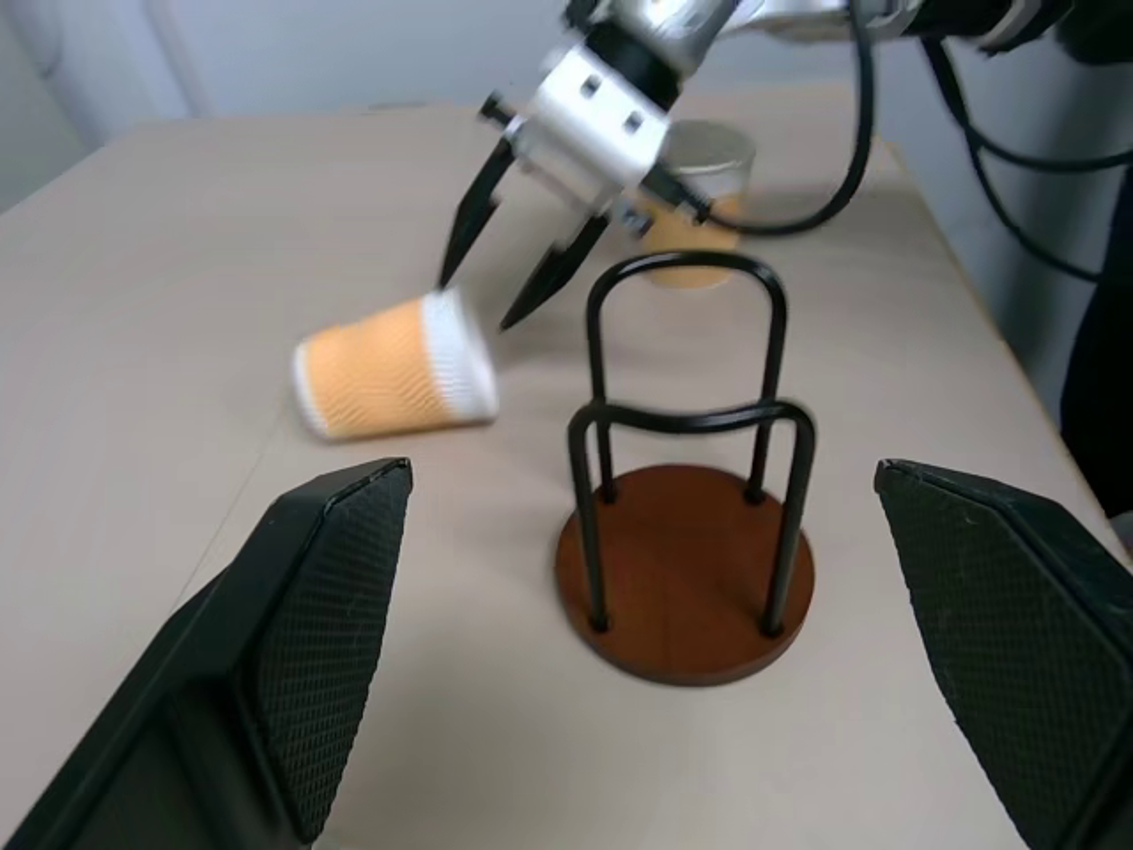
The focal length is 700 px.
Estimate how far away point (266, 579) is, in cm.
6.5
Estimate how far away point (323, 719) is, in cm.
7.1
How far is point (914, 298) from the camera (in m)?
0.398
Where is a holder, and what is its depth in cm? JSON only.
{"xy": [701, 601], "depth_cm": 25.7}
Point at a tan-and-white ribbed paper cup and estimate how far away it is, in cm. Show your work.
Position in the image: (402, 370)
Edge pixels: (378, 314), (407, 431)
Span in the image = √((407 − 378)² + (431 − 314)²) = 121 px
Real span ≈ 5.9 cm
Distance = focal length × real span / span in the image = 700 × 5.9 / 121 = 34.1 cm
